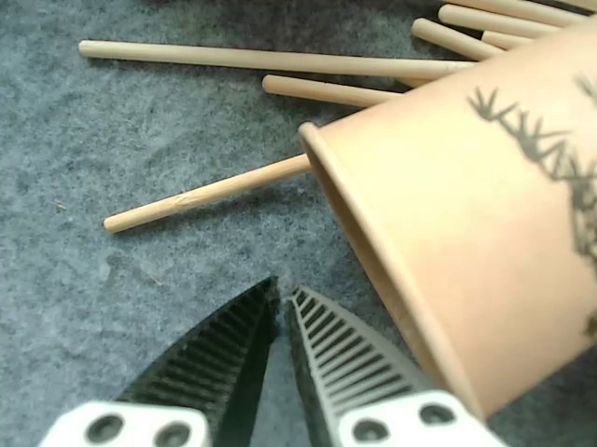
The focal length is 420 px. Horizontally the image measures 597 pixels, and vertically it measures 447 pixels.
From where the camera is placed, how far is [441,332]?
6.2 centimetres

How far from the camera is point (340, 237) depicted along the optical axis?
13.7 cm

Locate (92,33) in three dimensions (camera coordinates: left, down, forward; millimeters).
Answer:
(75, -69, 153)

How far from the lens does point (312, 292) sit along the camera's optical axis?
0.12m

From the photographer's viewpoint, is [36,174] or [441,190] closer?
[441,190]

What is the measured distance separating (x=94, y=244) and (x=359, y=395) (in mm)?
107

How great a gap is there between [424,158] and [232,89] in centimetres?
9.6

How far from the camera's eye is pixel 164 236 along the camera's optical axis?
0.14 metres

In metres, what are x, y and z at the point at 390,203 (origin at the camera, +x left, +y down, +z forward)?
(-0.014, -0.003, 0.065)

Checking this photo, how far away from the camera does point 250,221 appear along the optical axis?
0.14 metres

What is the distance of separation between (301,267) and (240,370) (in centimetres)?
5.0

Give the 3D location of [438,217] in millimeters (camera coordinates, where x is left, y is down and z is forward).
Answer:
(-21, -1, 64)

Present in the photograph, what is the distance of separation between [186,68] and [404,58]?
0.246 feet

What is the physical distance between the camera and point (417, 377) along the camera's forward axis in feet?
0.27

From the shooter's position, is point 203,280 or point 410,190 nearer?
point 410,190

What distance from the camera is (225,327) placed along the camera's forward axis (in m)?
0.11

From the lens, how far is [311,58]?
0.14 metres

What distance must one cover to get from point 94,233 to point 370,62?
108 mm

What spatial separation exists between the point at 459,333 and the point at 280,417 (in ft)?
0.29

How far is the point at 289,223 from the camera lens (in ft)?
0.46
